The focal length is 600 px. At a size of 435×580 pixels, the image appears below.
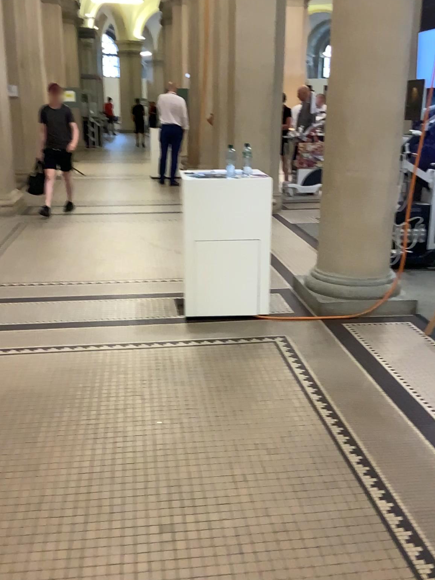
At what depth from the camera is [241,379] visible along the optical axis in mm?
3325

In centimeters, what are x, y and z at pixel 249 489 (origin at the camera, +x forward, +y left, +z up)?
(239, -12, -77)

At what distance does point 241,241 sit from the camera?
13.4 feet

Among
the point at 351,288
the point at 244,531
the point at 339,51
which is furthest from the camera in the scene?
the point at 351,288

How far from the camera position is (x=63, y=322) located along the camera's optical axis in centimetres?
405

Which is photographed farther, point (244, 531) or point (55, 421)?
point (55, 421)

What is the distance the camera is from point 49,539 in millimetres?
2087

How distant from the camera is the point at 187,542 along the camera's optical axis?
6.87 ft

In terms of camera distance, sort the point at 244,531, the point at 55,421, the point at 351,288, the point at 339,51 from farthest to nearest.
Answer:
the point at 351,288, the point at 339,51, the point at 55,421, the point at 244,531

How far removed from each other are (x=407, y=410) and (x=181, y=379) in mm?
1168

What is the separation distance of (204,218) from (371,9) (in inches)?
67.6

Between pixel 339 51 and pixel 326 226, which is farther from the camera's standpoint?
pixel 326 226

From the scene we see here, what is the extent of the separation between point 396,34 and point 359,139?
689 millimetres

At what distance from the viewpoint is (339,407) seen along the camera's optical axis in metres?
3.03

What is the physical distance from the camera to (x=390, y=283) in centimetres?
450

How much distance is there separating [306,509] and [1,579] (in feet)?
3.52

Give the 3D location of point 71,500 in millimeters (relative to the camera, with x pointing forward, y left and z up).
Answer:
(2290, 549, -792)

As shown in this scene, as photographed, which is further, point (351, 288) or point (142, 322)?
point (351, 288)

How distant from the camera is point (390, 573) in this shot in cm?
198

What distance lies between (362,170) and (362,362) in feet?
4.54

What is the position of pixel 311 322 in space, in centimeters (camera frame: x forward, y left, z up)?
(419, -65, -22)

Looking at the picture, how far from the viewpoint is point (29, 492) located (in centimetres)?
233

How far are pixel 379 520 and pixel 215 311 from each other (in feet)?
7.13
